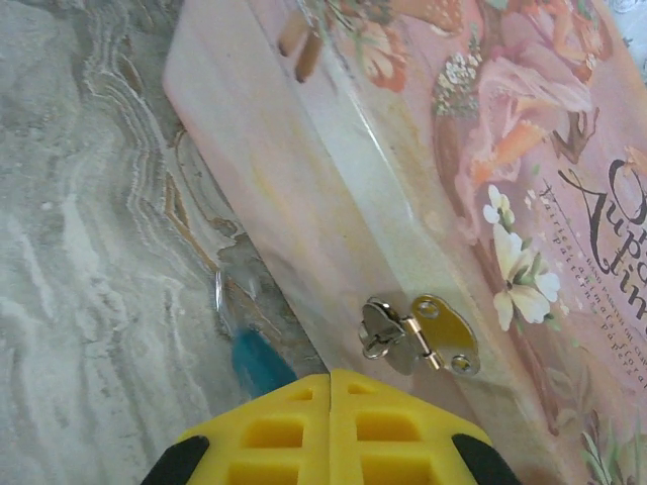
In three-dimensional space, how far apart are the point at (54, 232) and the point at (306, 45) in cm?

9.7cm

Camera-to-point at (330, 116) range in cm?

8.8cm

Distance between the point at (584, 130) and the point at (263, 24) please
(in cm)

11.9cm

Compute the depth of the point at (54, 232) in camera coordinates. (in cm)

12.1cm

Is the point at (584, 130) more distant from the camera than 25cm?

no

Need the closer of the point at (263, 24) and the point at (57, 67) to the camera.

the point at (263, 24)

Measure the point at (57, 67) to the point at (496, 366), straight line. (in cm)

16.2cm

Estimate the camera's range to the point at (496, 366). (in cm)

8.7cm

